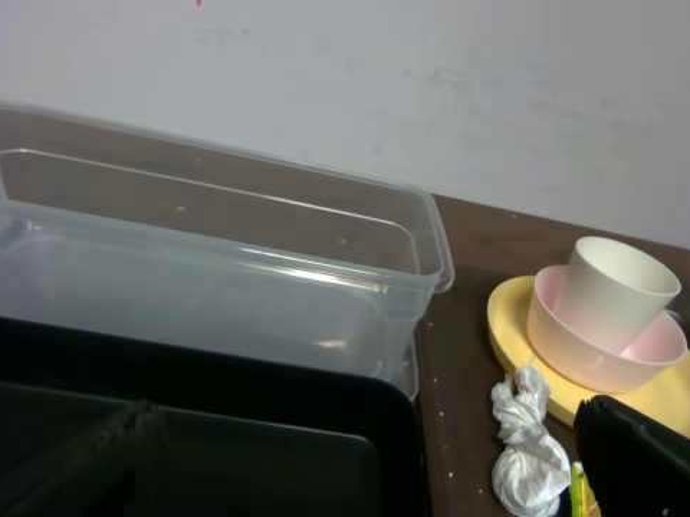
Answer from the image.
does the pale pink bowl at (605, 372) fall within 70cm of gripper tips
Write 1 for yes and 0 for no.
1

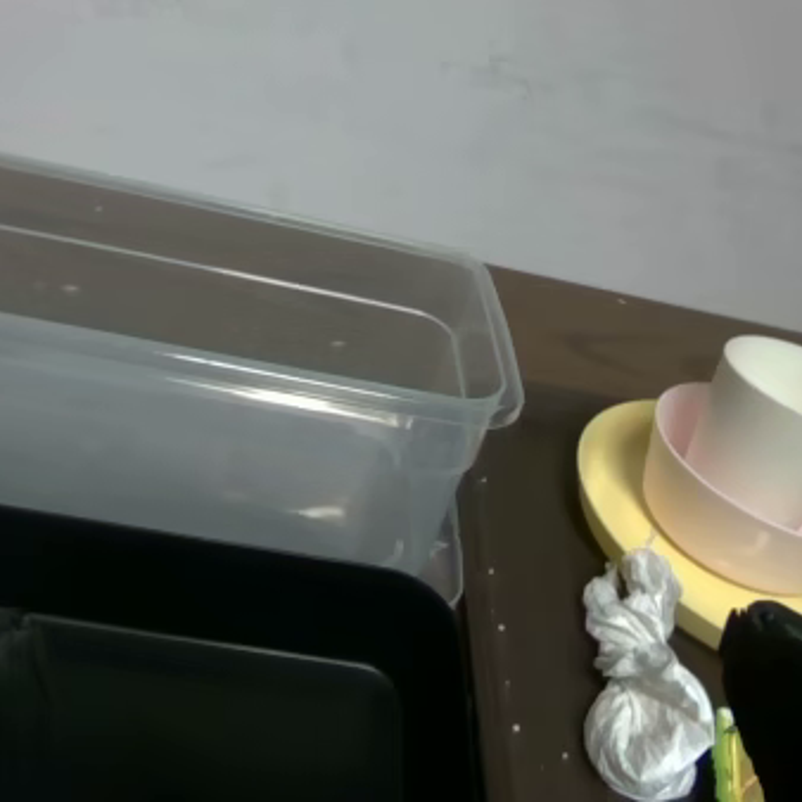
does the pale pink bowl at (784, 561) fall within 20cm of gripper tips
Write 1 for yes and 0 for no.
0

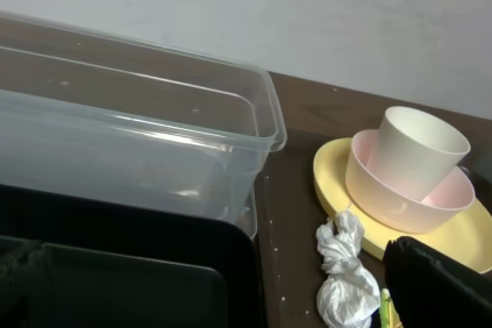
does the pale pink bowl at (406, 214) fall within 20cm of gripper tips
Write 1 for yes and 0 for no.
0

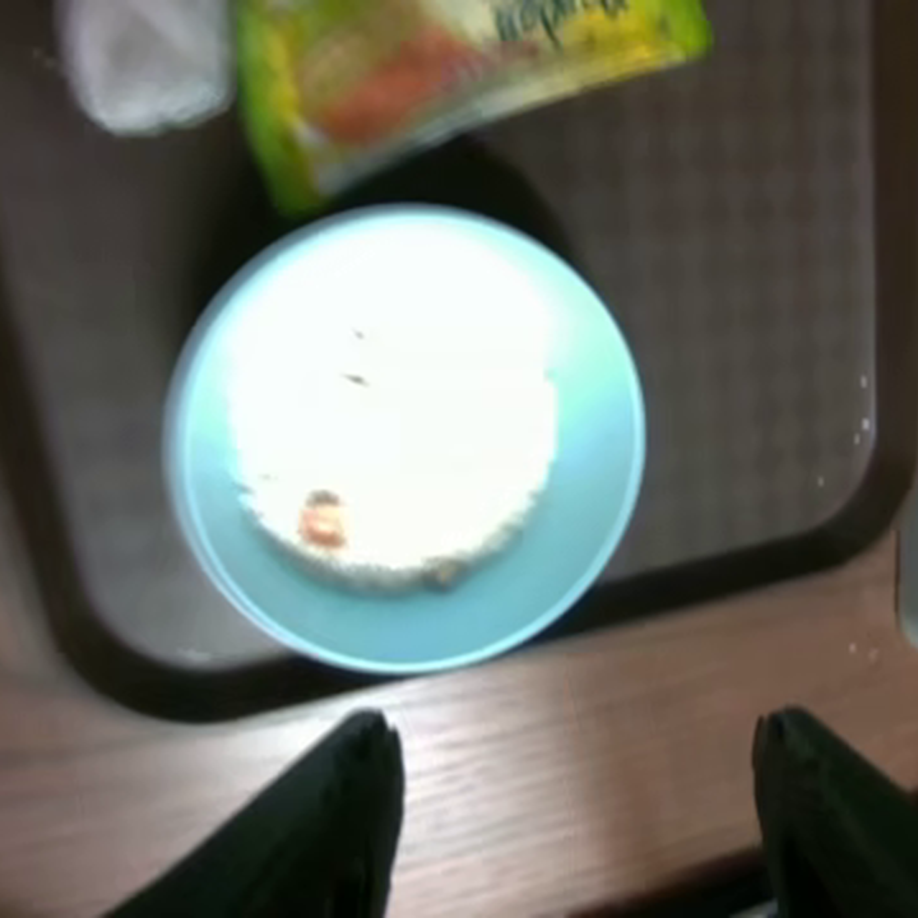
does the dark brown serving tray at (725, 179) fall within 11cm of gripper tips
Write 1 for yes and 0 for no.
0

